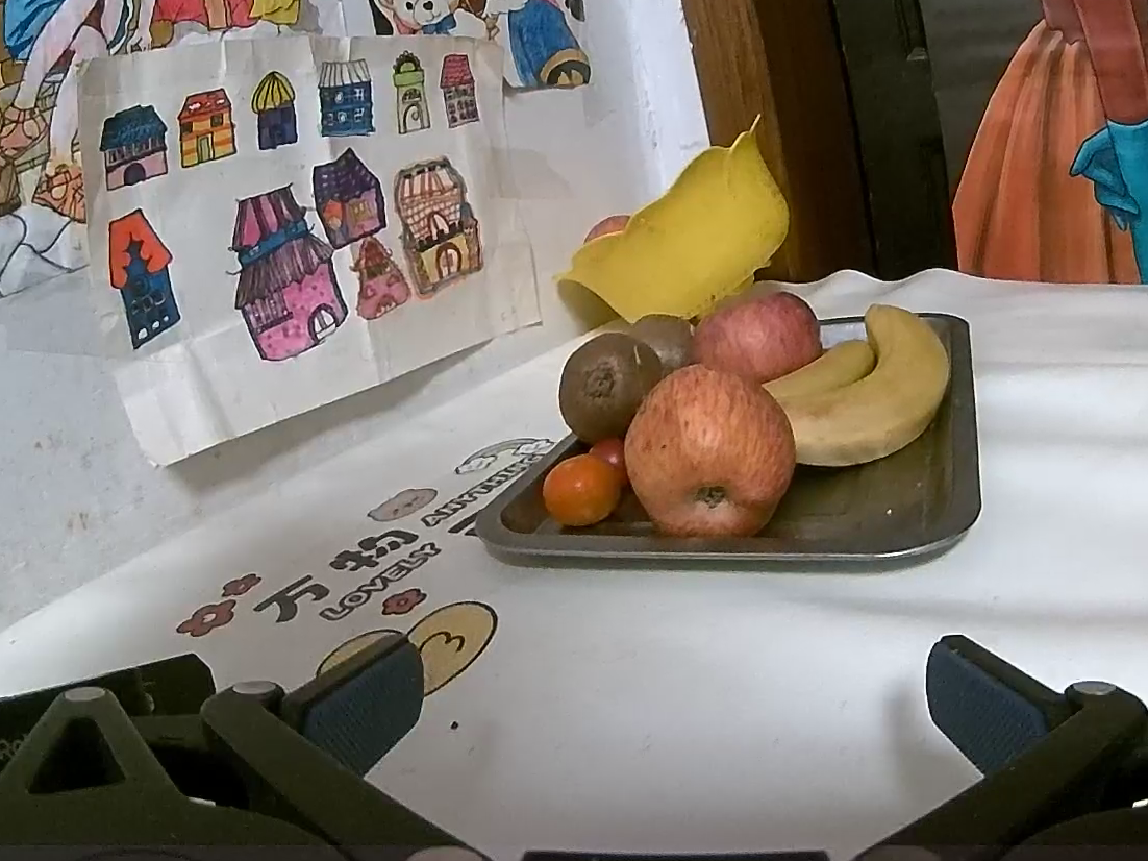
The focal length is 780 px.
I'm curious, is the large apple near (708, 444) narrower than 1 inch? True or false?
false
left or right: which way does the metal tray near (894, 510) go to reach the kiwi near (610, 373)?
left
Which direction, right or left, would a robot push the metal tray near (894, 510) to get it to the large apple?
left
